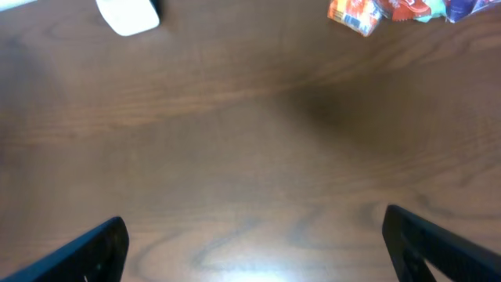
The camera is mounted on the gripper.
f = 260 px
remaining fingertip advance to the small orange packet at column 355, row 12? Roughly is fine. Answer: 35 cm
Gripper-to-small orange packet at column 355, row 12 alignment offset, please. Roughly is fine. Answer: right by 16 cm and up by 9 cm
